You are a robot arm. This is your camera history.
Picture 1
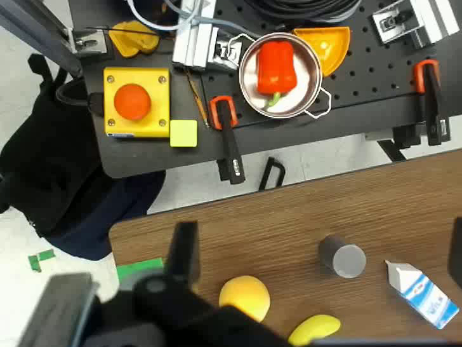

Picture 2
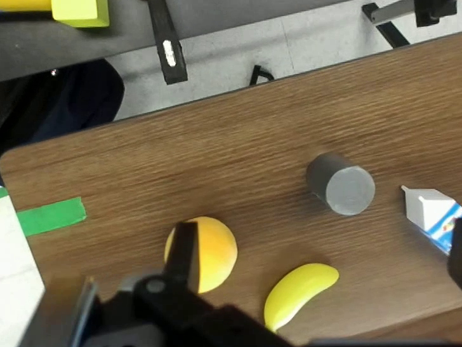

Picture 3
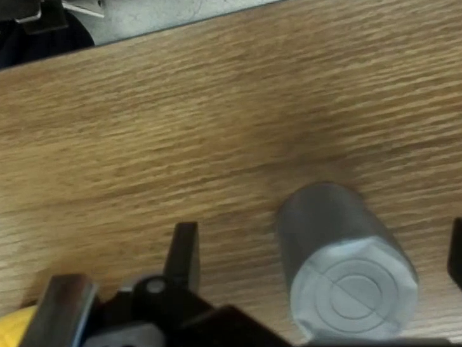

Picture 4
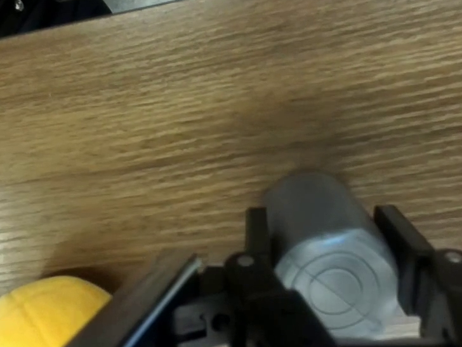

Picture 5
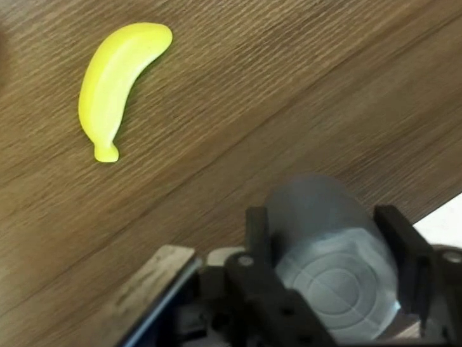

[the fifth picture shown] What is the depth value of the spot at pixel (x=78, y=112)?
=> Roughly 11.9 inches
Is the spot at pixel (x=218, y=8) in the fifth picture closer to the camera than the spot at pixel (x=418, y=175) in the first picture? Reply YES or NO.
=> YES
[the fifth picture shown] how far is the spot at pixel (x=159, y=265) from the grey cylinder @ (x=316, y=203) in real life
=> Roughly 2.7 inches
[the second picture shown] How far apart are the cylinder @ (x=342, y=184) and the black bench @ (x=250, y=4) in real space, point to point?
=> Roughly 6.8 inches
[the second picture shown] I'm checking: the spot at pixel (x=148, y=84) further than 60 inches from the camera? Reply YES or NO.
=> NO
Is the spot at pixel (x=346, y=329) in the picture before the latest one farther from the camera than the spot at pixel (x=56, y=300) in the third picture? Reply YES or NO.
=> YES
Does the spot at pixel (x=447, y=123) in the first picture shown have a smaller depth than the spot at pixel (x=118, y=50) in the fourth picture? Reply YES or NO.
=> NO
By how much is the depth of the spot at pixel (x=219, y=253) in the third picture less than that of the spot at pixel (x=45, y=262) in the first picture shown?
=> 43.8 inches
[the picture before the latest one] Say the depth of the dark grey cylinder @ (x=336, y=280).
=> Roughly 5.5 inches
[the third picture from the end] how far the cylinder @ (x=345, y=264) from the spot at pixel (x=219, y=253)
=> Roughly 3.5 inches
